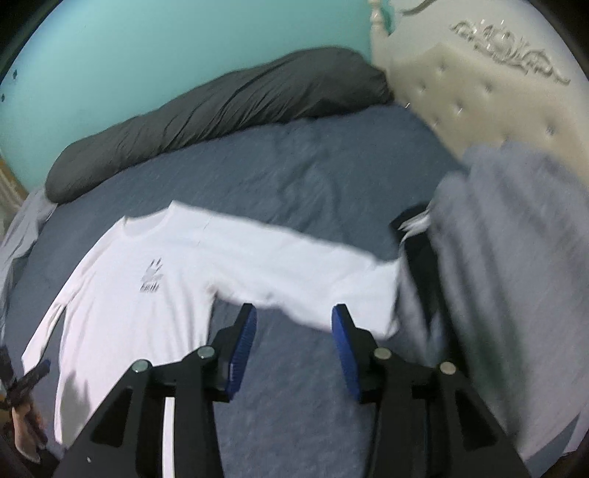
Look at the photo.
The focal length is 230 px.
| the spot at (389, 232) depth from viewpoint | 0.40 m |
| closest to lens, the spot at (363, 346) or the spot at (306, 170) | The spot at (363, 346) |
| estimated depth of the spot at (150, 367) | 0.07 m |
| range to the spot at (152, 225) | 0.51 m |
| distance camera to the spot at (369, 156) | 0.56 m |
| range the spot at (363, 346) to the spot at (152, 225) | 0.59 m |
